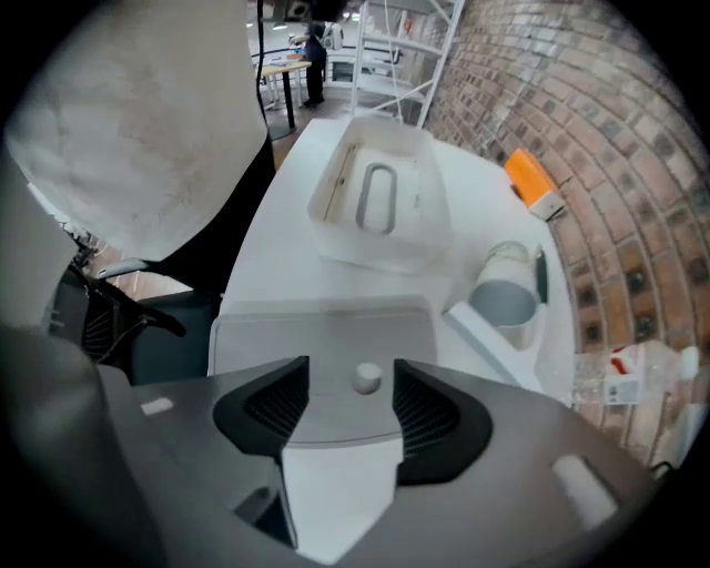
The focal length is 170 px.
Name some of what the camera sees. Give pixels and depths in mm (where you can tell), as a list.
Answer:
- small round knob (366, 381)
- orange box (531, 178)
- grey cup (506, 296)
- flat lid (322, 343): 152 mm
- plastic bottle (634, 376)
- white table (277, 255)

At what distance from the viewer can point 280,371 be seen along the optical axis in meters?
0.07

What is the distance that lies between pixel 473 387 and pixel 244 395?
0.272 ft

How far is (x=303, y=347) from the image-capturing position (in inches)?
5.86

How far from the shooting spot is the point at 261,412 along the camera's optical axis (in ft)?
0.17

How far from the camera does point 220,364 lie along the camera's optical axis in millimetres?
135

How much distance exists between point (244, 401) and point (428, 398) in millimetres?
68

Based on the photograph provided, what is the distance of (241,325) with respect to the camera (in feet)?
0.49

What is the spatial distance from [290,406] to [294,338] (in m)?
0.08

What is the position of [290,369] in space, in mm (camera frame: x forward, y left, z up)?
(75, 33, -44)

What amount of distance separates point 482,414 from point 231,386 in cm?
8.7

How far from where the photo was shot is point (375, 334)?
15.8cm

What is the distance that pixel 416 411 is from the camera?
63 mm

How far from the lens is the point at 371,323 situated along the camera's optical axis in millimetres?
161

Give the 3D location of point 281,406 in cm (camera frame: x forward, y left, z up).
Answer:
(6.6, 3.6, -6.1)
